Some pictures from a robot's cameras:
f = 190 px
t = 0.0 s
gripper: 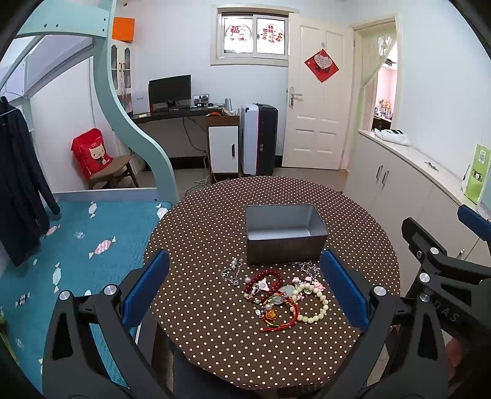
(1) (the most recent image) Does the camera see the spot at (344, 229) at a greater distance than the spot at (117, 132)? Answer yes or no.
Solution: No.
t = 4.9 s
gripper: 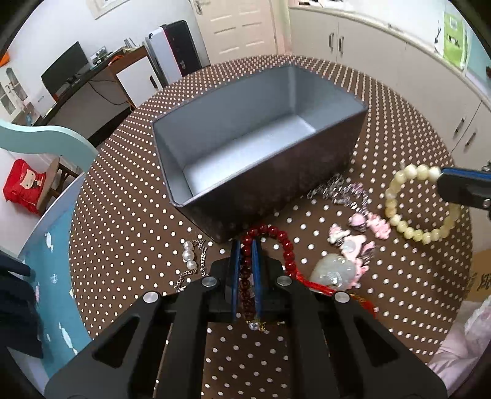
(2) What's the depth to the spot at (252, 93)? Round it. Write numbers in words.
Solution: Fourteen centimetres.
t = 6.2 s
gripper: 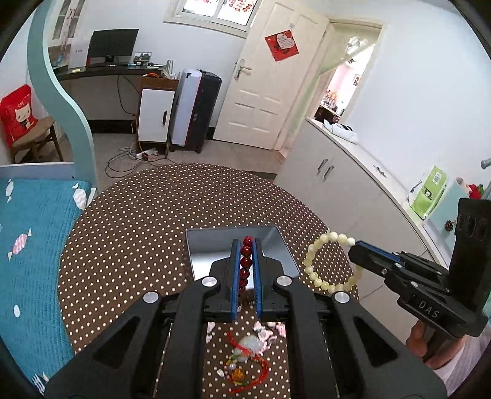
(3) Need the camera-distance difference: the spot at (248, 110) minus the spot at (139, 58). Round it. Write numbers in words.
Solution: Eighty-one centimetres.
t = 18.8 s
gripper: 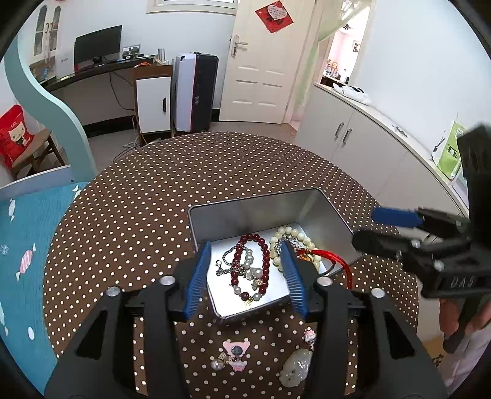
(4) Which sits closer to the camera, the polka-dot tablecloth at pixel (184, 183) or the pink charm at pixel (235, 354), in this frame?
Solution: The pink charm.
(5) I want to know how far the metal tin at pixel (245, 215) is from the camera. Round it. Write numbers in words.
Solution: Nineteen centimetres.
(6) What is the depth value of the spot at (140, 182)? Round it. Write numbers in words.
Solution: Twenty-five centimetres.
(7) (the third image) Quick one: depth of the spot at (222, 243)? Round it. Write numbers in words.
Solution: Twenty-seven centimetres.
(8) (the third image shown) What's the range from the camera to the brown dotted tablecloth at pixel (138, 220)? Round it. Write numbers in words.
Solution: Twenty-nine centimetres.
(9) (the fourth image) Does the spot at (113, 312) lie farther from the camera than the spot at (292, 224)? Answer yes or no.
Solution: No.
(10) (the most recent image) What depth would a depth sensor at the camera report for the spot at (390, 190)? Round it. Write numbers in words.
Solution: Seventy-two centimetres.
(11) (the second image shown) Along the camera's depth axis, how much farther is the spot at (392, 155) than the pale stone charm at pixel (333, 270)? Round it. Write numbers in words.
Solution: Four centimetres.
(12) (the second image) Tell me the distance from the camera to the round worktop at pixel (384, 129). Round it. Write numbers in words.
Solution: Sixteen centimetres.
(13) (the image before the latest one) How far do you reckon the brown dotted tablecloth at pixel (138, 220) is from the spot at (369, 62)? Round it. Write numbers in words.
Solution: One hundred ninety-five centimetres.
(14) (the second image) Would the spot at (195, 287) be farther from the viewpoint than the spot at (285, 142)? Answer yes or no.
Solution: No.
